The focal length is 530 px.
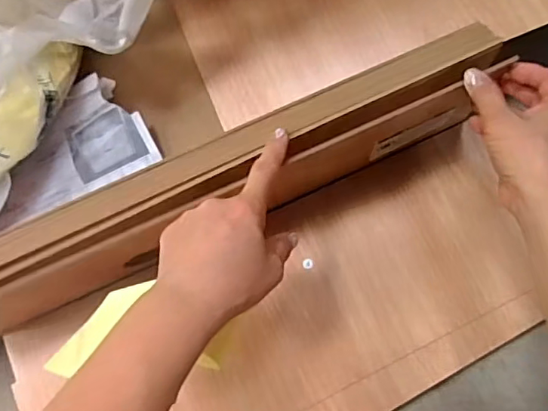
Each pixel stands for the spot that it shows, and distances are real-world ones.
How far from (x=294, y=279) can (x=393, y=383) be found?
138 mm

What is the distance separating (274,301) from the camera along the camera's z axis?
55.0 cm

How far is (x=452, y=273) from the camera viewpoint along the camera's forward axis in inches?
21.70

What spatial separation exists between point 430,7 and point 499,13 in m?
0.067

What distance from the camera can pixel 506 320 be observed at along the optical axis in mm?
549

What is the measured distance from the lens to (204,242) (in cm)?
34.8

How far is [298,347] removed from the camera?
54.3 cm

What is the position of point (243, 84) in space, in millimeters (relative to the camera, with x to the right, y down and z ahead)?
(-29, -116, 499)

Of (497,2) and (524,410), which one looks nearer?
(497,2)

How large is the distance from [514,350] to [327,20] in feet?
1.285

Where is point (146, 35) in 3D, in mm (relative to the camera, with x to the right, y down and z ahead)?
(-125, -167, 514)

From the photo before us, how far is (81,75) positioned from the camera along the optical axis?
0.491 meters

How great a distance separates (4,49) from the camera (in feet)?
1.235

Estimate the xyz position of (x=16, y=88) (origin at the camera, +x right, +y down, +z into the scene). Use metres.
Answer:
(-0.211, -0.097, 0.440)

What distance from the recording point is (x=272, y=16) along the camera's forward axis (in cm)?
50.9

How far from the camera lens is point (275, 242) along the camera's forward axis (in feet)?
1.309

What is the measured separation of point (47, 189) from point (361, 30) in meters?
0.328

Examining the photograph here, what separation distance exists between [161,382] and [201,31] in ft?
1.109

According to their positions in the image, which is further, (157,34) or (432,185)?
(432,185)

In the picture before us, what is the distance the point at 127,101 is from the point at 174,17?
9.5 centimetres
